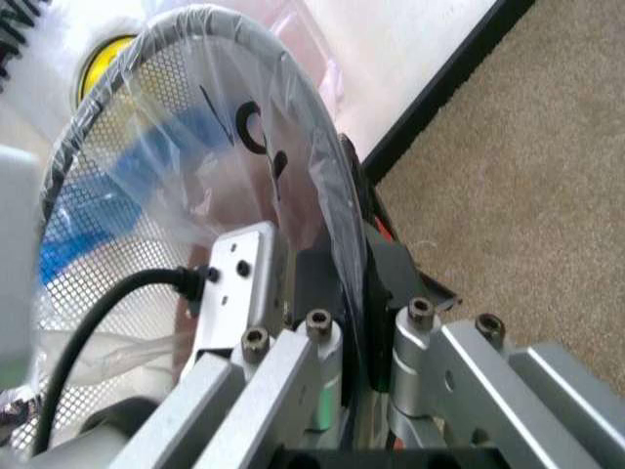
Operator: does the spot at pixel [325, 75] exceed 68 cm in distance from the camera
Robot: no
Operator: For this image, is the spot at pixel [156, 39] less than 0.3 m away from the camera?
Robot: yes
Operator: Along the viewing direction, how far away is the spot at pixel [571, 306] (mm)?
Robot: approx. 344 mm
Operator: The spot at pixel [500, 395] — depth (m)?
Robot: approx. 0.064 m
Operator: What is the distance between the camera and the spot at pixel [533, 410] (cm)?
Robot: approx. 6.1 cm
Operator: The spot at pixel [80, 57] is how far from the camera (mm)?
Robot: approx. 293 mm
